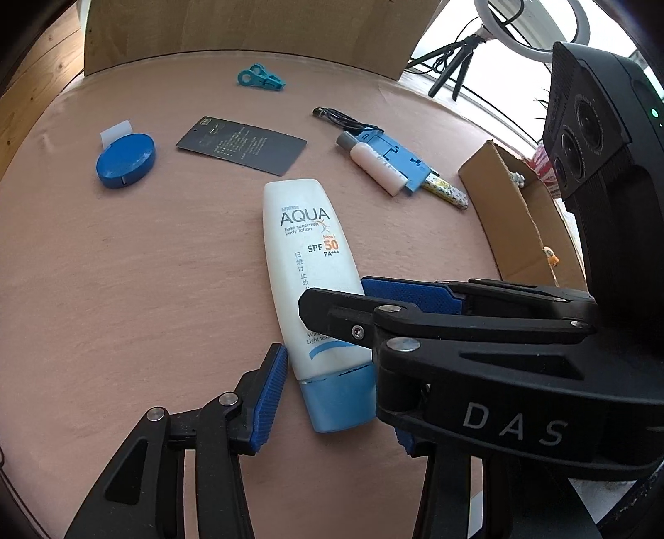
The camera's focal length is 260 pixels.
1. Would you say the cardboard box at column 519, row 216 is behind the white sunscreen tube at column 309, row 265, depth-wise, from the camera's view? Answer in JSON.
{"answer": true}
2. Would you say the spot at column 420, row 450 is behind the small pink bottle at column 376, row 166, depth-wise, from the camera's view? Answer in JSON.
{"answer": false}
3. Would you say the dark card at column 242, row 144 is behind the pink table at column 125, row 290, depth-wise, from the camera's view? Answer in JSON.
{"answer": true}
4. Would you say the spot at column 202, row 357 is behind the spot at column 390, row 333, depth-wise, from the camera's view? Answer in JSON.
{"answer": true}
5. Would you say the teal clip at column 260, row 80 is behind the spot at column 493, row 309, depth-wise, from the camera's view? Answer in JSON.
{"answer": true}
